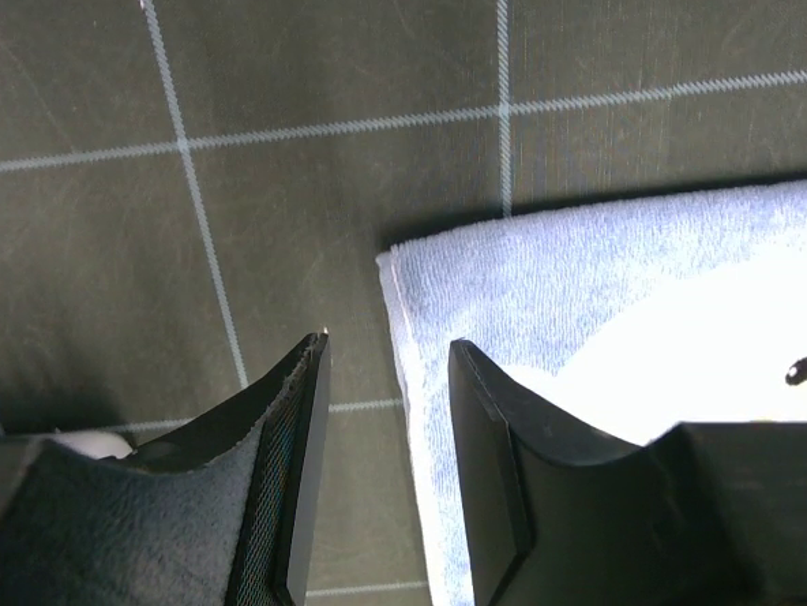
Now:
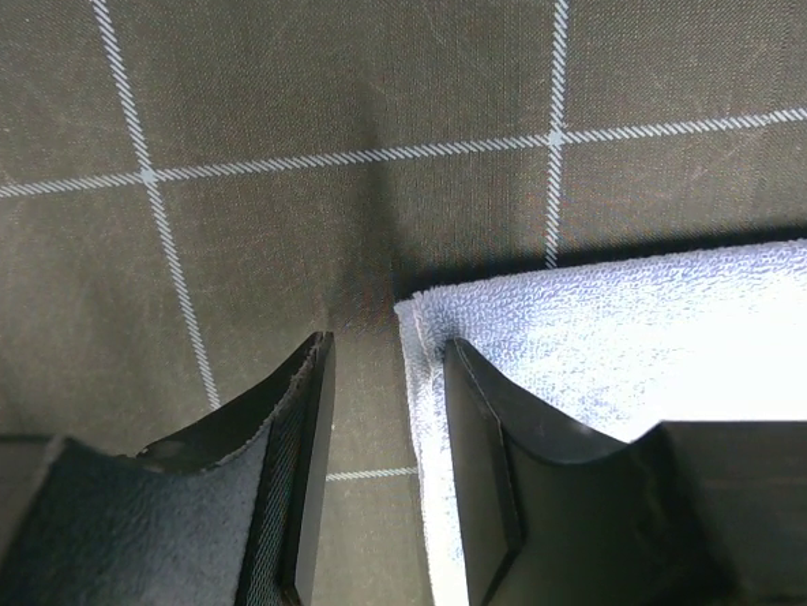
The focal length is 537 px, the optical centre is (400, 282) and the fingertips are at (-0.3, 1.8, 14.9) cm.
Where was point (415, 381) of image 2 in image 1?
[396, 325]
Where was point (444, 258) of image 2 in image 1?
[419, 208]
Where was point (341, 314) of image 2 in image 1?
[336, 258]
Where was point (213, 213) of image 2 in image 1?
[233, 174]
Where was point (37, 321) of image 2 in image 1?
[89, 268]
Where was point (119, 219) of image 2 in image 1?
[158, 180]
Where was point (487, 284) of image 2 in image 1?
[454, 236]
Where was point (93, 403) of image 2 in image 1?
[132, 341]
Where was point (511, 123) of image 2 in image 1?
[468, 97]
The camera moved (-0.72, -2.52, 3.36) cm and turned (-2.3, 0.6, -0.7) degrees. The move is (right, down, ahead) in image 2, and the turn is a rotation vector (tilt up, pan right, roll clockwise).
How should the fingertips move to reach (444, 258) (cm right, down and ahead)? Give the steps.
Match in image 1: (419, 208)
Lens distortion: small
With the camera's turn undone = (419, 208) rotated by (2.3, -0.6, 0.7) degrees = (415, 186)
Parallax in y = 186 - 258 = -72 px
Pixels from centre = 186 - 282 = -96 px
Depth = (focal length * move down - pixels from centre * move ahead) / parallax = (537 * (-2.52) - (-96) * 3.36) / (-72) = (-1353.24 - (-322.56)) / (-72) = -1030.68 / (-72) = 14.3 cm
Right of the camera = (x - centre x) * depth / focal length = (444 - 400) * 14.3 / 537 = 1.2 cm
Down from the camera = (y - centre y) * depth / focal length = (258 - 282) * 14.3 / 537 = -0.6 cm
Offset = (right, down, depth) - fingertips = (1.2, -0.6, 14.3) - (-0.3, 1.8, 14.9) = (1.5, -2.4, -0.6) cm
Between the fingers? no
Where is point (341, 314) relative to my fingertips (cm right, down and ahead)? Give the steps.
Match in image 1: (336, 258)
Lens distortion: small
With the camera's turn undone = (336, 258) rotated by (2.3, -0.6, 0.7) degrees = (331, 235)
Parallax in y = 235 - 314 = -79 px
Pixels from centre = 235 - 282 = -47 px
Depth = (focal length * move down - pixels from centre * move ahead) / parallax = (537 * (-2.52) - (-47) * 3.36) / (-79) = (-1353.24 - (-157.92)) / (-79) = -1195.32 / (-79) = 15.1 cm
Right of the camera = (x - centre x) * depth / focal length = (341 - 400) * 15.1 / 537 = -1.7 cm
Down from the camera = (y - centre y) * depth / focal length = (314 - 282) * 15.1 / 537 = 0.9 cm
Offset = (right, down, depth) - fingertips = (-1.7, 0.9, 15.1) - (-0.3, 1.8, 14.9) = (-1.4, -0.9, 0.2) cm
Between the fingers? maybe
